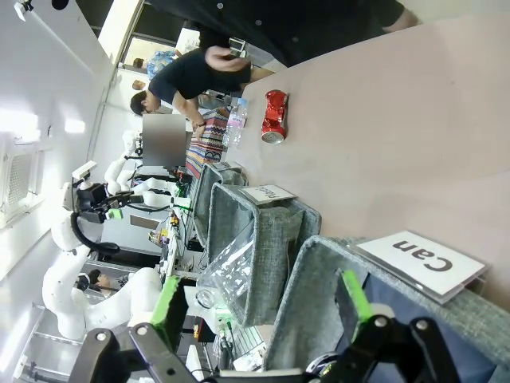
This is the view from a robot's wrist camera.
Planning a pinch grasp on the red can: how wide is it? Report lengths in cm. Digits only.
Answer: 5.0
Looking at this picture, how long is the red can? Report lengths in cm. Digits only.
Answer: 12.5
